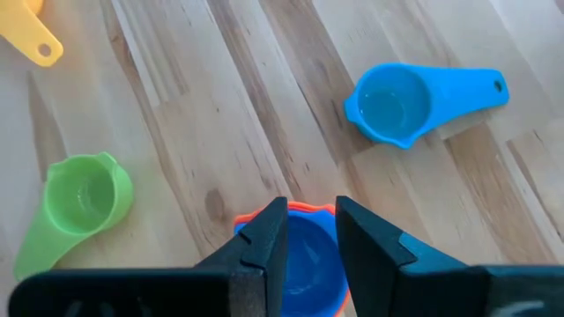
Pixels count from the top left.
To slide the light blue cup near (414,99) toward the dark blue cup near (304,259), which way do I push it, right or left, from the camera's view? left
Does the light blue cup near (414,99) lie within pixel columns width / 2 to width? yes
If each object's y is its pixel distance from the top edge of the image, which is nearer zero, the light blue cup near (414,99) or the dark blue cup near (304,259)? the light blue cup
